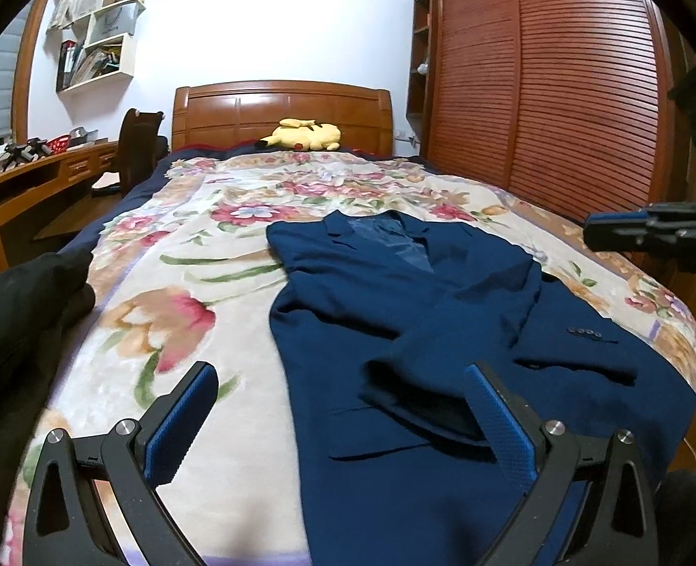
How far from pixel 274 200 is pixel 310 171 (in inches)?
19.78

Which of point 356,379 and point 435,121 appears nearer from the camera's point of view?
point 356,379

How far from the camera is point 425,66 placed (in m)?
1.319

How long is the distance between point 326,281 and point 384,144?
1.689 meters

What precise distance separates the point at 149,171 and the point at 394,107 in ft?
4.978

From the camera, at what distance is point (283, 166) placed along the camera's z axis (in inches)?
46.92

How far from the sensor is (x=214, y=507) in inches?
4.67

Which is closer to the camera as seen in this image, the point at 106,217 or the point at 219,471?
the point at 219,471

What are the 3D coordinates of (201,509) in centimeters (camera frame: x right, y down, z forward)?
(-8.1, 12.9, 11.4)

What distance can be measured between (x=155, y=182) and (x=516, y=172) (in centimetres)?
138.9

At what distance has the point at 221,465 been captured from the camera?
0.146 metres

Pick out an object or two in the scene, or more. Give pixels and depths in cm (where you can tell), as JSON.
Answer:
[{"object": "chair", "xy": [138, 149], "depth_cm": 87.5}, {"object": "yellow plush toy", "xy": [304, 135], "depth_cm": 139.2}, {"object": "slatted wardrobe", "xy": [537, 82], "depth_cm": 73.3}, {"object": "navy blazer", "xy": [442, 296]}, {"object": "black garment", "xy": [28, 296]}]

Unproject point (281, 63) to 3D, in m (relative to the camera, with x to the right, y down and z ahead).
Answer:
(-0.381, -1.299, 1.354)

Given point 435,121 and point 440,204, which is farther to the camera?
point 435,121

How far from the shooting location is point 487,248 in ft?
1.461

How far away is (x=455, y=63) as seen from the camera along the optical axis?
1.126m

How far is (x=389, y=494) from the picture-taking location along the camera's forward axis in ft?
0.439

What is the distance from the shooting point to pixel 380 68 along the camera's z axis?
153.2 centimetres
